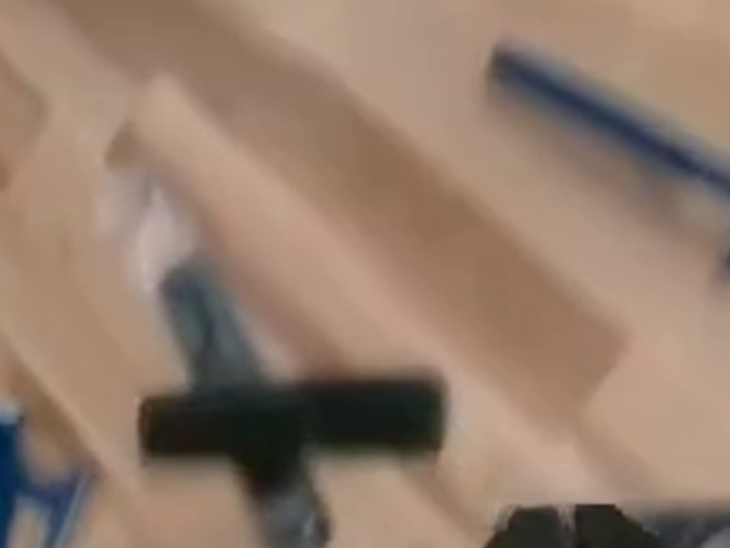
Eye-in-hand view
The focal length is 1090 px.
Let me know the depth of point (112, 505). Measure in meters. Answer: 0.43 meters
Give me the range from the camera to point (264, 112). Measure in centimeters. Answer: 43 centimeters
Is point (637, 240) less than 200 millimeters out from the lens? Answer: no
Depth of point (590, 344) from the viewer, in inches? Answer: 13 inches
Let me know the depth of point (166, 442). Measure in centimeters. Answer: 42 centimeters
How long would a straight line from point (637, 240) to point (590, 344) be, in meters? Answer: 0.04 meters
